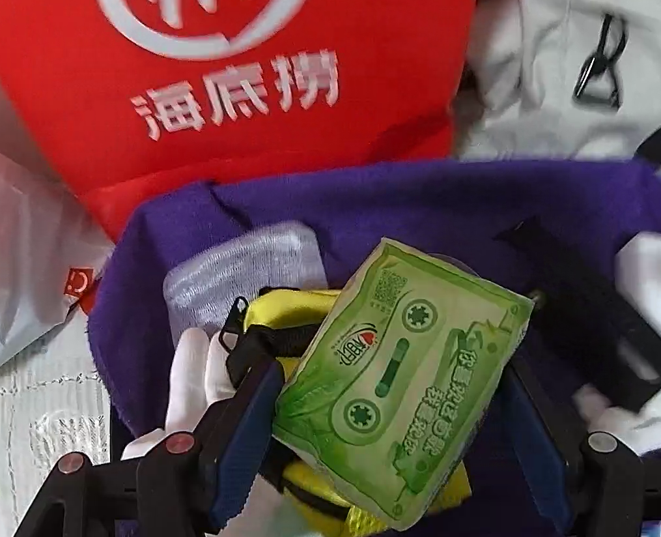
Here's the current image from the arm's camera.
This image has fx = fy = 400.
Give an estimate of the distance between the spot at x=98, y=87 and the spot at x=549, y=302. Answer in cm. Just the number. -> 24.4
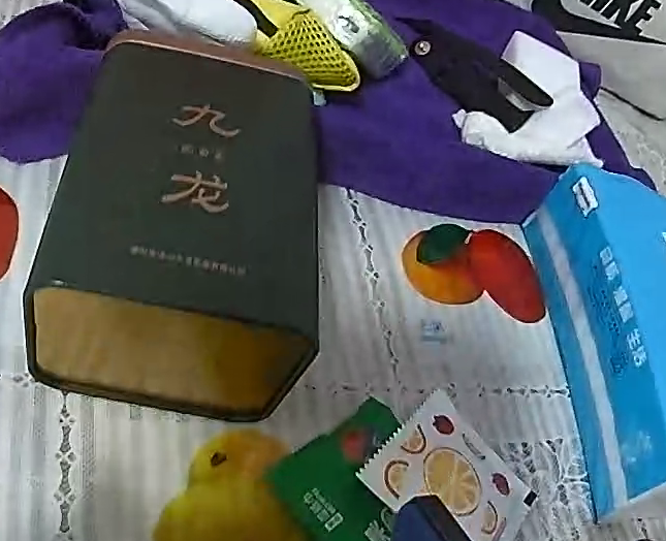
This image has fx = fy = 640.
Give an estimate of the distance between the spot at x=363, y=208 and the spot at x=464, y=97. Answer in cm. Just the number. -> 12.8
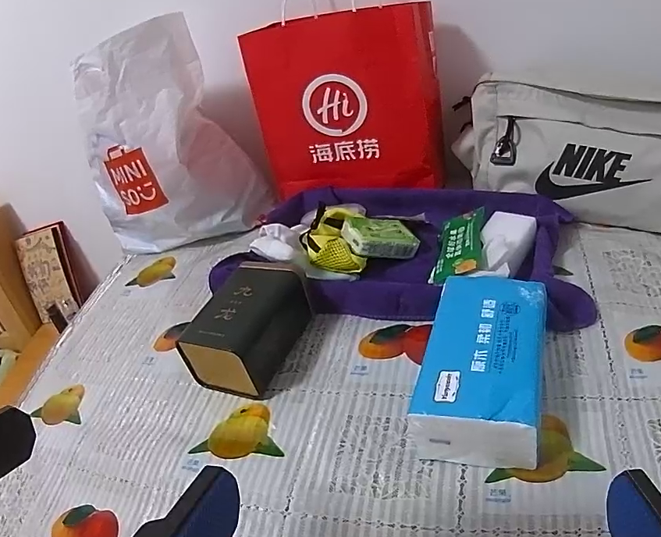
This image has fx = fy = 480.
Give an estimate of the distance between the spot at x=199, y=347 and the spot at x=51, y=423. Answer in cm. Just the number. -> 22.8
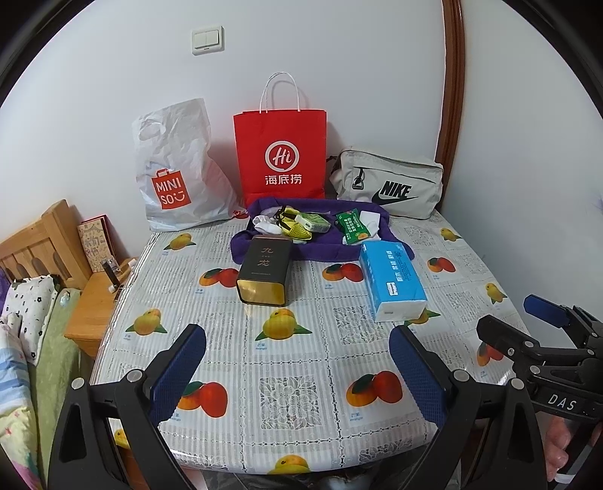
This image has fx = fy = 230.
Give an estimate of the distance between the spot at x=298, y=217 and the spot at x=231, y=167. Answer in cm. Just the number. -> 31.3
